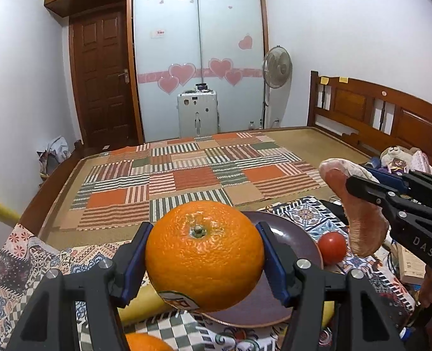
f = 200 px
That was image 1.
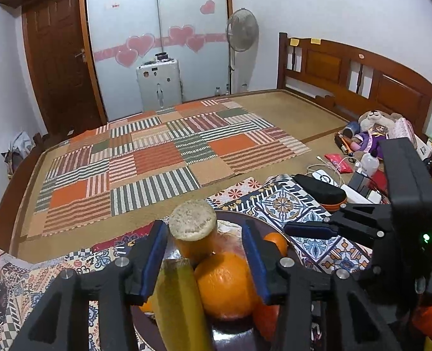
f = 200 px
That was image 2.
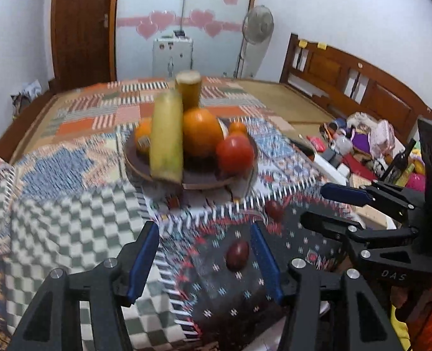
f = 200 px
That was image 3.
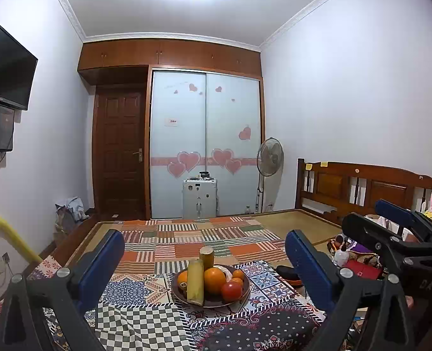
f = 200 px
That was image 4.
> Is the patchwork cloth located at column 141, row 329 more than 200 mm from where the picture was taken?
yes
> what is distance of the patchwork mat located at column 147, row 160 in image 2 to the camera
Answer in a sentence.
Its depth is about 718 mm.
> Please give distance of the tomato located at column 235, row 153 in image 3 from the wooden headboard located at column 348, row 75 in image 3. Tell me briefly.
approx 1389 mm
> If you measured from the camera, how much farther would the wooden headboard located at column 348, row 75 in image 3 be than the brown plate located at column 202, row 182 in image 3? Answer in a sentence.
My estimate is 783 mm.
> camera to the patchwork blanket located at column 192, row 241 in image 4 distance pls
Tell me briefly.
Estimated at 1158 mm.
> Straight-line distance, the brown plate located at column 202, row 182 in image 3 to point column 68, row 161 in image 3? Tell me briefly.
223 mm or so.
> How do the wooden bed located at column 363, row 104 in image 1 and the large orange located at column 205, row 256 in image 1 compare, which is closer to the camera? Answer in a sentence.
That's the large orange.
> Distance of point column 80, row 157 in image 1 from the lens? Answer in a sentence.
It's about 1074 mm away.
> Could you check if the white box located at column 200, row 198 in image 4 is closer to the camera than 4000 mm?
yes
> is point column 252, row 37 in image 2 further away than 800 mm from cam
yes
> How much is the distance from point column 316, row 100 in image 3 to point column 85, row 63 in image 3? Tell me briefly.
Roughly 2681 mm.
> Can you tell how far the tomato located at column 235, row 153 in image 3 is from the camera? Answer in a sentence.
I'd estimate 214 mm.
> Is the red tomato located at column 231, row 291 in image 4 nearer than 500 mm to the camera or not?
yes
